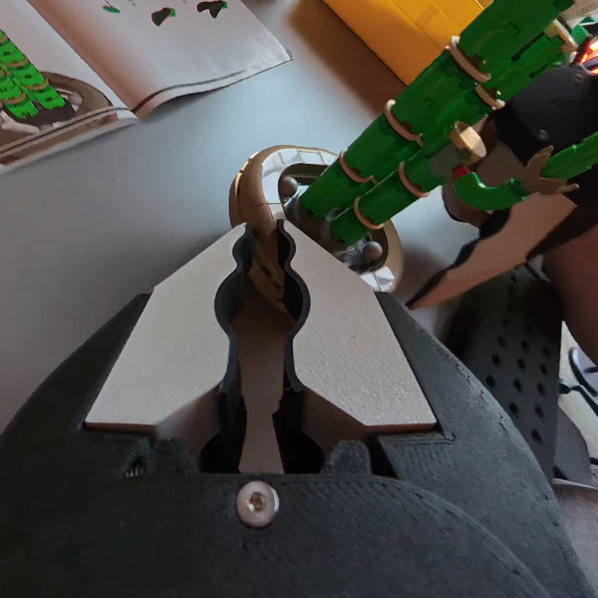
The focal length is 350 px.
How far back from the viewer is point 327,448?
79 millimetres

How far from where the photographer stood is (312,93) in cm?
30.5

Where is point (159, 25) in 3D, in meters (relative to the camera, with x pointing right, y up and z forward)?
(-0.101, 0.199, 0.224)

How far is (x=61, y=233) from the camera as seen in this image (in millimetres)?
149

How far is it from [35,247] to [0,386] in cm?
5.7

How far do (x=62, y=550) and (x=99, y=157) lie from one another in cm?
18.0

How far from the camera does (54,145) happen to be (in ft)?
0.51

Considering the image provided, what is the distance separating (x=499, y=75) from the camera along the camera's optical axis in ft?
0.35

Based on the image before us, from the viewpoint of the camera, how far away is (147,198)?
179mm

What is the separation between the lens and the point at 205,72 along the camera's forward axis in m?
0.23

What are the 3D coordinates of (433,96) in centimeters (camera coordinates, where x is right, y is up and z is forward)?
(4.3, 6.7, 11.2)

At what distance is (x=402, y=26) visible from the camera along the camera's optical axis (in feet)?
1.24

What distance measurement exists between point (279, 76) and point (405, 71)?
0.21m

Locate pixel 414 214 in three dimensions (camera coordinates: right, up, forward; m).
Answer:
(0.103, 0.081, 0.325)

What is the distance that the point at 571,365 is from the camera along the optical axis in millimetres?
2008

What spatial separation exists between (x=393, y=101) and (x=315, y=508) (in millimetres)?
127

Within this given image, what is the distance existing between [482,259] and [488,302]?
0.379 ft
